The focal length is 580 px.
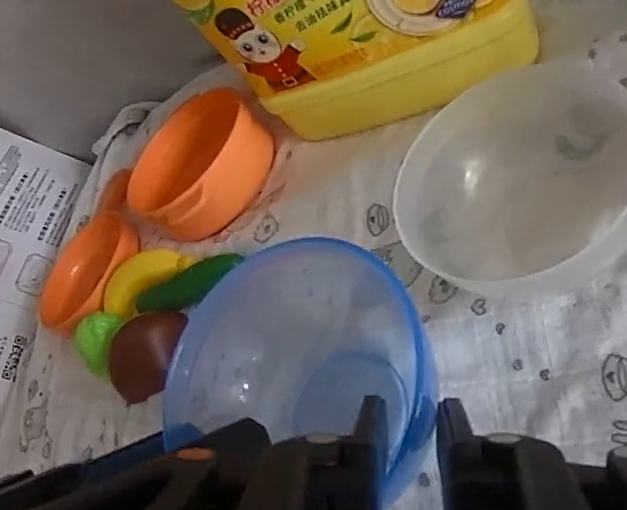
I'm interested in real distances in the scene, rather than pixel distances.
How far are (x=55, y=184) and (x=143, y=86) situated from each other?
16.1 centimetres

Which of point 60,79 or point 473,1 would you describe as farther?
point 60,79

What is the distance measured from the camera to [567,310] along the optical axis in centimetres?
18.5

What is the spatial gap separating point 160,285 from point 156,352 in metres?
0.039

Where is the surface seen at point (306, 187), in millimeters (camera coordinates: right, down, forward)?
(-4, -35, 301)

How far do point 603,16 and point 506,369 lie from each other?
17.8 cm

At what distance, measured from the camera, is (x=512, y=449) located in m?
0.090

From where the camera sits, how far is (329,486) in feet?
0.313

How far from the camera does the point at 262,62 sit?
0.277m

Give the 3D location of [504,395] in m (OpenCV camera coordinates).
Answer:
(0.064, 0.048, 0.186)

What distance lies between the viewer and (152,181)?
14.13 inches

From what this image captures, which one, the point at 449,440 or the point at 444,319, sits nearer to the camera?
the point at 449,440

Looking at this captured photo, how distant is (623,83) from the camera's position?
21.3 cm

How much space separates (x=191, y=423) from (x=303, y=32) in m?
0.173

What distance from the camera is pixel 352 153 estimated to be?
296 mm

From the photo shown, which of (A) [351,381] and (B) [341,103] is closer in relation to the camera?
(A) [351,381]

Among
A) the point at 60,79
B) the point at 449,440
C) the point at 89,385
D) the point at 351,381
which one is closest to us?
the point at 449,440

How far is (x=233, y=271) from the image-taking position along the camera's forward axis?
203 mm

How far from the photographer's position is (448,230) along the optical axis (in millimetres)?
230

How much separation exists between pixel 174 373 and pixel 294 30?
158 mm

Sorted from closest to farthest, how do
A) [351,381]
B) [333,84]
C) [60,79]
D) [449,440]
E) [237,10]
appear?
[449,440] → [351,381] → [237,10] → [333,84] → [60,79]

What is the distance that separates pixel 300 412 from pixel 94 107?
0.437 meters

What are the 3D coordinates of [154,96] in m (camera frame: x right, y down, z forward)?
(-0.148, -0.144, 0.509)
